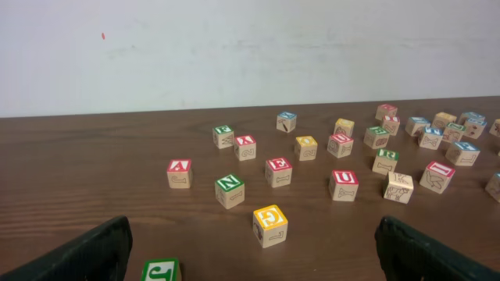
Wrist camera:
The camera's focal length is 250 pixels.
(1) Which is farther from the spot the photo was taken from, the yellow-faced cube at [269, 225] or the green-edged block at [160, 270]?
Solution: The yellow-faced cube lies farther out.
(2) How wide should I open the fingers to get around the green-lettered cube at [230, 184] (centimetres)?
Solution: Roughly 4.4 cm.
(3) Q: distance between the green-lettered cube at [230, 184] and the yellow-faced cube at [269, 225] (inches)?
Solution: 3.2 in
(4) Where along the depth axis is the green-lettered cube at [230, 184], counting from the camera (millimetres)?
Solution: Roughly 330 mm from the viewpoint.
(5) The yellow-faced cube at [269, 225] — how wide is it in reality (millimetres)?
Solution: Best guess: 39 mm.
